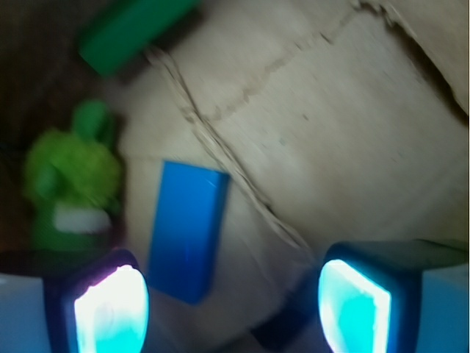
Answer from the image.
> Would a robot that believes the blue block near 193,191 is further left than the yellow-green plush toy in this view be mistaken?
[A] yes [B] no
[A] yes
> If you traced a finger across the picture starting from its left side, would it hit the blue block near 193,191 after the yellow-green plush toy?
[A] no [B] yes
[B] yes
